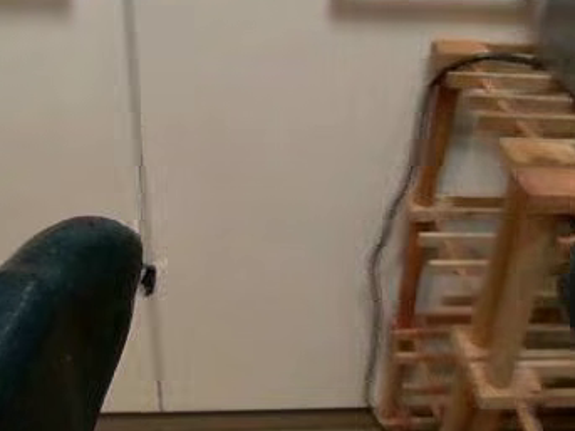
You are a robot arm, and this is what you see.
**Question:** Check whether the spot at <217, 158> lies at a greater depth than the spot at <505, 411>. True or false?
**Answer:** true

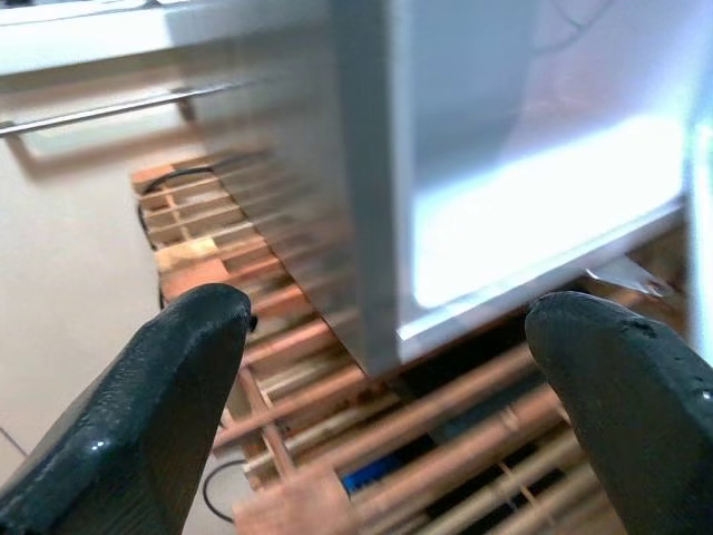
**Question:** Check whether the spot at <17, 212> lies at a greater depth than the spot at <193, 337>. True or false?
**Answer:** true

